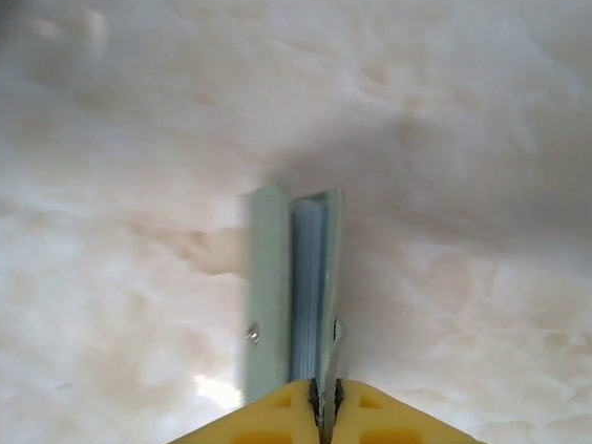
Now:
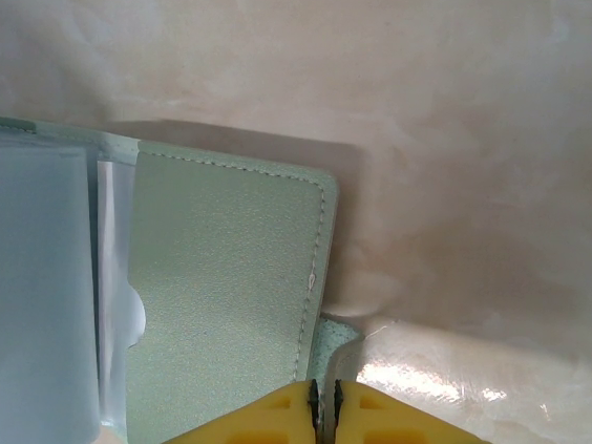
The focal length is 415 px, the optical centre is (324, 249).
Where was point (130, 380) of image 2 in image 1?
hidden
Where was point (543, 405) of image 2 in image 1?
out of view
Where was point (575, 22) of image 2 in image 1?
out of view
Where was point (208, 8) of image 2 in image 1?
[505, 170]
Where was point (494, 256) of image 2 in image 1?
out of view
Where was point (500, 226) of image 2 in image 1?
out of view
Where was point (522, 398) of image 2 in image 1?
out of view
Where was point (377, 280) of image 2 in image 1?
out of view
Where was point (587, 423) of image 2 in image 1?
out of view
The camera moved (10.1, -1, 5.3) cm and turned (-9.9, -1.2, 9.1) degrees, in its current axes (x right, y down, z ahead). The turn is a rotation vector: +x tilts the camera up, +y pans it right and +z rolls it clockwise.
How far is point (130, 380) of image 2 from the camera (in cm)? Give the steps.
Match in image 1: hidden, so can't triangulate
Depth by eye ≈ 12.8 cm
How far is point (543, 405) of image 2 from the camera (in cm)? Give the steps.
Match in image 1: out of view, so can't triangulate
Depth by eye ≈ 11.0 cm
